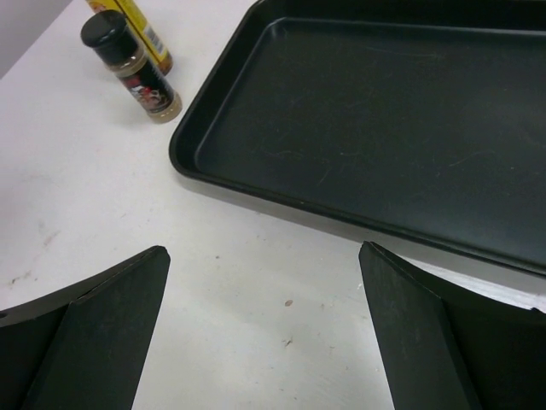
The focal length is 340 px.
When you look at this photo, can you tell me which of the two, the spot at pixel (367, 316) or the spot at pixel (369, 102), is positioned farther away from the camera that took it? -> The spot at pixel (369, 102).
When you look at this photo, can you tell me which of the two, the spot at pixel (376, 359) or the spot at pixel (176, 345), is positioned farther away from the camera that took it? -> The spot at pixel (176, 345).
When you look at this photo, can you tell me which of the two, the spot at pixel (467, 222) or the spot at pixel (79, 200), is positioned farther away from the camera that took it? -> The spot at pixel (79, 200).
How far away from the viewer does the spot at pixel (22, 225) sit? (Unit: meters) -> 0.347 m.
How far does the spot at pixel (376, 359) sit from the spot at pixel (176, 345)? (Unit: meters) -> 0.146 m.
